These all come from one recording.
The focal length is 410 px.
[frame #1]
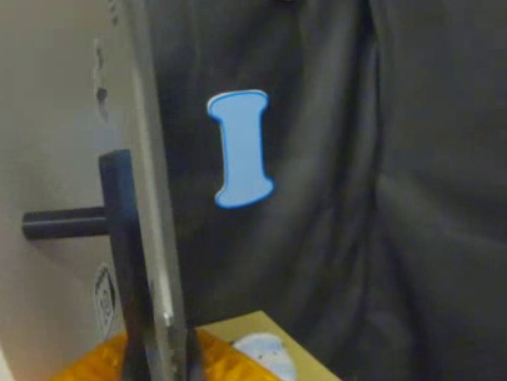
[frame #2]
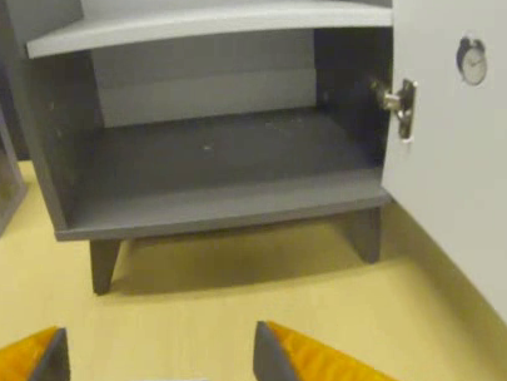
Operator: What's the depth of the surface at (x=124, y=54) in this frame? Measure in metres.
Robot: Roughly 0.54 m.
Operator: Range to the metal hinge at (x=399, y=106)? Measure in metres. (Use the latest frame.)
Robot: Estimated at 0.35 m.
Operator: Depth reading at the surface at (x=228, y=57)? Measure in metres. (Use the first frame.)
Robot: Approximately 0.79 m.
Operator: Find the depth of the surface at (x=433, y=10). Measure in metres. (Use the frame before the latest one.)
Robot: About 0.81 m.
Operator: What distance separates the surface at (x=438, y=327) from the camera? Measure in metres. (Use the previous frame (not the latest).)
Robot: I'd estimate 0.94 m.
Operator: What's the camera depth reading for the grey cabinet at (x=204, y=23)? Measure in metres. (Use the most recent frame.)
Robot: 0.30 m from the camera.
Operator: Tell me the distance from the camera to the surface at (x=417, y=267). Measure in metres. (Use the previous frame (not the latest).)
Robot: I'd estimate 0.98 m.
